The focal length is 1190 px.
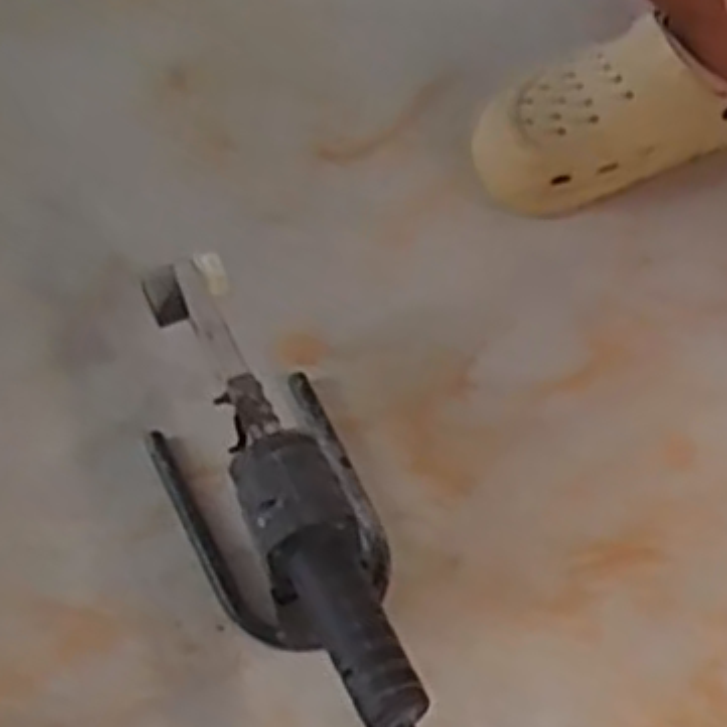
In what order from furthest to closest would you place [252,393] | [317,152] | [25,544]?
[317,152], [25,544], [252,393]

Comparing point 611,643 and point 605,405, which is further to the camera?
point 605,405

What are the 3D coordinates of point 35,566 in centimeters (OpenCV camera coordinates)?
(-19.3, 12.0, 71.7)

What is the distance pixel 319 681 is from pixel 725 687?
0.232 metres

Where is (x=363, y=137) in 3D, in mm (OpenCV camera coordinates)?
(1, -174, 926)

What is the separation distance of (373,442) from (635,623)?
7.80 inches

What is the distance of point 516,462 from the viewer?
0.737 metres

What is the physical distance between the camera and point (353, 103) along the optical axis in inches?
37.29

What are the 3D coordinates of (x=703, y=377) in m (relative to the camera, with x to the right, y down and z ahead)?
(0.226, 0.009, 0.770)

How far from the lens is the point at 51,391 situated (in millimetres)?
783

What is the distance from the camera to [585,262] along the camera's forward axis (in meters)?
0.823

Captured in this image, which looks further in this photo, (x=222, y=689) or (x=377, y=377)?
(x=377, y=377)

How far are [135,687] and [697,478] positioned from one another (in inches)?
14.22

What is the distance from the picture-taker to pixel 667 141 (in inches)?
33.73

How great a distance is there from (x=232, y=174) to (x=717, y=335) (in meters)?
0.365

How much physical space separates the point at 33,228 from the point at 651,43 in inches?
18.65

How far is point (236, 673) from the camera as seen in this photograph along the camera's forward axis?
0.684 meters

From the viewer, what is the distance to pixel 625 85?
848mm

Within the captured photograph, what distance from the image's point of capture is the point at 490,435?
74.7 centimetres

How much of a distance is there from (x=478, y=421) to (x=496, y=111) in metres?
0.247

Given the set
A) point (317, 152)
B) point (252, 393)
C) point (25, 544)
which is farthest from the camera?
point (317, 152)

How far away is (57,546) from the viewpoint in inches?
28.54
